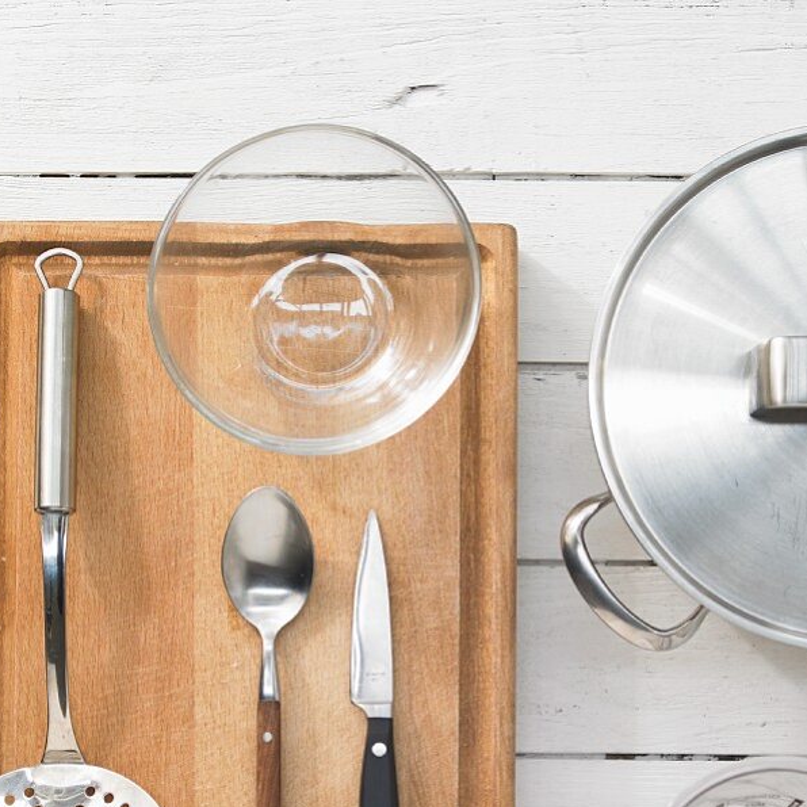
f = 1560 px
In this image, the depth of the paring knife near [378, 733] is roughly 70.3 centimeters.
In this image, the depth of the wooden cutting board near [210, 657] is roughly 71.6 centimeters.
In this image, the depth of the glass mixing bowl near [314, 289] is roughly 67.9 centimeters.
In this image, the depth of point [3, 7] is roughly 74.9 centimeters.
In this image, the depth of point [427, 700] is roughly 71.3 centimeters.
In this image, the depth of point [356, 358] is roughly 68.1 centimeters.
